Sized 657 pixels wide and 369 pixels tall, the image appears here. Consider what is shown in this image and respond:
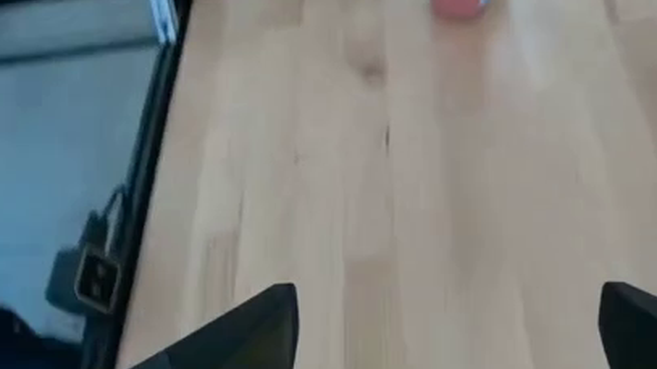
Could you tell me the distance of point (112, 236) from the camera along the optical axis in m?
0.51

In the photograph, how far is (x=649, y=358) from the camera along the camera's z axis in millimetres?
81

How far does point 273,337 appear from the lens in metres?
0.09

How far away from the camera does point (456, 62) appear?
53.8cm

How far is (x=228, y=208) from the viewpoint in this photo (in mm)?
503

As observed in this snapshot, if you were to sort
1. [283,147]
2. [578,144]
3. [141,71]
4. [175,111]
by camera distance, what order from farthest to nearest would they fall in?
[141,71] > [175,111] > [283,147] > [578,144]

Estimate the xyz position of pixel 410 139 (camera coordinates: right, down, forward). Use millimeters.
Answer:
(79, -43, 497)

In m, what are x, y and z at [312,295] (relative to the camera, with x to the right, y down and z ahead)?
(-0.012, 0.092, 0.435)

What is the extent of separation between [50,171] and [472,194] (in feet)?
5.34

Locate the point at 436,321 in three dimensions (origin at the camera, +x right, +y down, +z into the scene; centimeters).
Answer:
(8.4, 10.7, 39.7)

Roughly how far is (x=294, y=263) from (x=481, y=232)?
0.16m

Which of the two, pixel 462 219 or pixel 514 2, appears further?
pixel 514 2

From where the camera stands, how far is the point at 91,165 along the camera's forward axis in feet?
5.68

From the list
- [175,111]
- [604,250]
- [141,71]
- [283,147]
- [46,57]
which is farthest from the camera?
[46,57]

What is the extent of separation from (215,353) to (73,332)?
18.63 inches

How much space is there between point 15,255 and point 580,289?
1.63 metres

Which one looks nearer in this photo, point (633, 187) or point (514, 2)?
point (633, 187)

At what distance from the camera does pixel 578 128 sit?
46.1 cm

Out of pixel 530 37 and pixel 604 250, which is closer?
pixel 604 250

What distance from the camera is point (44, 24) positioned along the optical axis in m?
2.17

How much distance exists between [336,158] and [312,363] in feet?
0.63

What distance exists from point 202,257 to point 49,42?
1.94m

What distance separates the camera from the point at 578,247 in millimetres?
400
